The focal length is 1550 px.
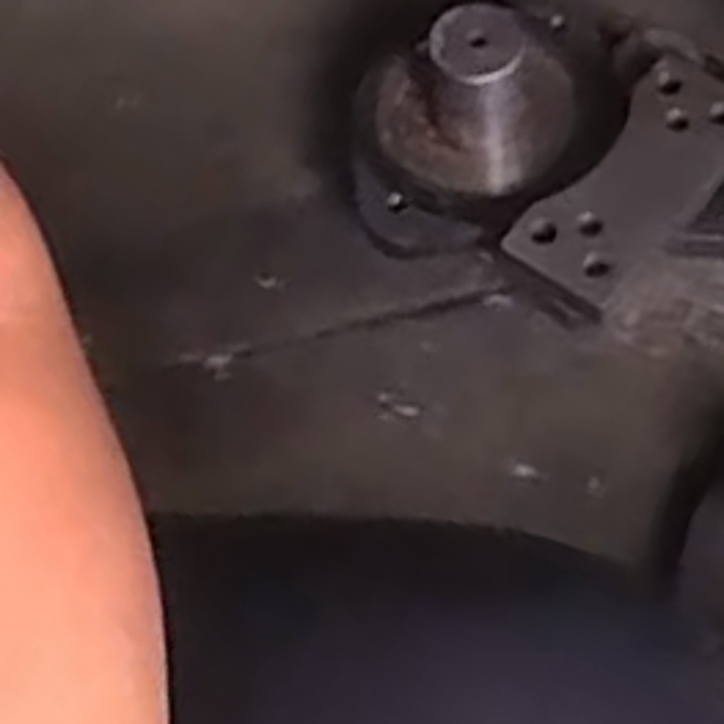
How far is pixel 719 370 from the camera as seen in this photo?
31.70 inches

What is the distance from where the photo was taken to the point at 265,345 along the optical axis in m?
0.88

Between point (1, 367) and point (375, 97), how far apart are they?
2.057 ft

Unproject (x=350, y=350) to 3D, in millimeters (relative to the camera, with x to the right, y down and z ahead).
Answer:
(-6, -6, 844)

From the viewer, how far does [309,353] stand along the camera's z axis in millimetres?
859

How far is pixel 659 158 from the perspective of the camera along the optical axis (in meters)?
0.79

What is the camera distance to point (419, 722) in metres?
0.25

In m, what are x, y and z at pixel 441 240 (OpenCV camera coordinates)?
(0.041, -0.062, 0.799)

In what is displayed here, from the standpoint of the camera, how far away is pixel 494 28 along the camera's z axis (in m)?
0.79

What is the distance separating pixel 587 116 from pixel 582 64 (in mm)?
28

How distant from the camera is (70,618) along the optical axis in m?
0.23

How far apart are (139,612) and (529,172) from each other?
610 millimetres

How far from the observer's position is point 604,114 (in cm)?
80.8

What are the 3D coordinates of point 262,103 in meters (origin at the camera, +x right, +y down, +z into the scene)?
(-0.059, -0.156, 0.941)

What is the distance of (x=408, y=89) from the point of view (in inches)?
33.33

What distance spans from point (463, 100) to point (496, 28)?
0.131 ft
